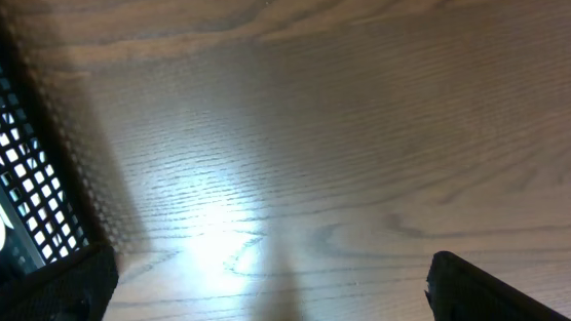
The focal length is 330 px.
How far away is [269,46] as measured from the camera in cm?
26.8

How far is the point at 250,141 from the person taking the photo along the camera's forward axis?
29.4 cm

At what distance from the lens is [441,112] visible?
0.299 m

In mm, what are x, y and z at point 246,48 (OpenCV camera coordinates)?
(-31, -91, 267)

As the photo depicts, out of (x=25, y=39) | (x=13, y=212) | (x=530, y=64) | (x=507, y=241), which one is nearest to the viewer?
(x=13, y=212)

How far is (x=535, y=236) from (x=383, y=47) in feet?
0.840

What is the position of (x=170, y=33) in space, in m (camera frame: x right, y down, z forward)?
(-0.091, -0.102, 0.258)

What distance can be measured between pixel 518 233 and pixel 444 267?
0.327 meters

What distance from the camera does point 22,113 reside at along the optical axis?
24.7 centimetres

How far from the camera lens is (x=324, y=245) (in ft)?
1.111

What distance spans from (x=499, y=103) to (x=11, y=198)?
388 millimetres

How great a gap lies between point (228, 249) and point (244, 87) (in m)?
0.161

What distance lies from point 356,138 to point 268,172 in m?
0.085

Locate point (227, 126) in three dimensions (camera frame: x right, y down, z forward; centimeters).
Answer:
(-5.1, -3.0, 28.8)

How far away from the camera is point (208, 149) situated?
29.4 cm

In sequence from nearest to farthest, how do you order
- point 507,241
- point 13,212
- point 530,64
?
point 13,212, point 530,64, point 507,241

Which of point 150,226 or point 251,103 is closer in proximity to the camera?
point 251,103

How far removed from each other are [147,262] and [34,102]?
7.06 inches

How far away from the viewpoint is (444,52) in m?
0.280

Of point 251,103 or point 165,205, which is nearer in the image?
point 251,103

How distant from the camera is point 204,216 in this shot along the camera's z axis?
318mm

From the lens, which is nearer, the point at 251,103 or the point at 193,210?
the point at 251,103

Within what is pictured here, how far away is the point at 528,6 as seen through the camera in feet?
0.894
